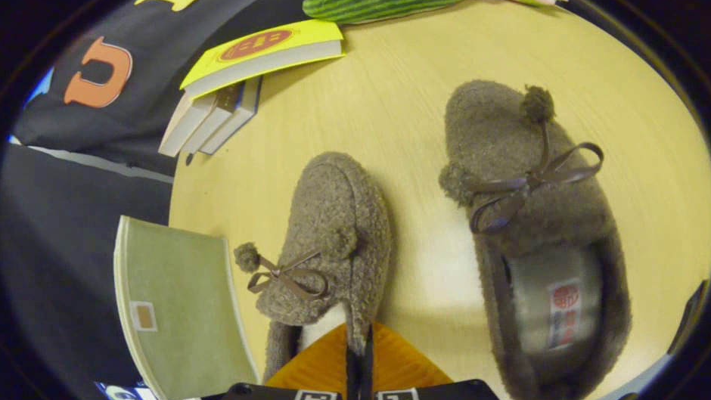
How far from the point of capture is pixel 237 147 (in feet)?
1.397

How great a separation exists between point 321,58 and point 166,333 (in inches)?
18.97

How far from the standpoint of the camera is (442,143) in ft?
0.683

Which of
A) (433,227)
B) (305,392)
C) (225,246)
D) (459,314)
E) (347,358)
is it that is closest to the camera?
(305,392)

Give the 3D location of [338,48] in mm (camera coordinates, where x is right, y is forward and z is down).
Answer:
(-27, 320, -276)

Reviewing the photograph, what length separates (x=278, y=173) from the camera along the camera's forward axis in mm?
326

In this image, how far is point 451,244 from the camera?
17.4 cm

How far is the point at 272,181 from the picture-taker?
12.94 inches

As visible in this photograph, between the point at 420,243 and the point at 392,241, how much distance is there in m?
0.025

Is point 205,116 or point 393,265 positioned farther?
point 205,116

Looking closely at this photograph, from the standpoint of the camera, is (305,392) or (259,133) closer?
(305,392)

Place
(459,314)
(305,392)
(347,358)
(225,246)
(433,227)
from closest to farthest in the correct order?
(305,392) → (347,358) → (459,314) → (433,227) → (225,246)

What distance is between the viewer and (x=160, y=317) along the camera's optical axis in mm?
193

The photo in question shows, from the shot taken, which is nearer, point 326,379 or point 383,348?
point 326,379

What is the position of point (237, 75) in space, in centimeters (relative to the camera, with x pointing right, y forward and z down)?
(-18.0, 30.9, -23.1)

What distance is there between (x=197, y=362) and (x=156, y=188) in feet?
3.324

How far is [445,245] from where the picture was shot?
0.177 meters

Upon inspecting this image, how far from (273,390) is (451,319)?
0.461ft

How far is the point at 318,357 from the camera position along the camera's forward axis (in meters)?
0.092

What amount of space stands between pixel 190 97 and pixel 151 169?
0.798m

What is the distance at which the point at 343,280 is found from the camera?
0.131m

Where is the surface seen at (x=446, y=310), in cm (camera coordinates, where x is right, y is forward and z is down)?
(6.8, 15.7, 9.2)

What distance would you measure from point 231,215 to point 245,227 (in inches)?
2.23
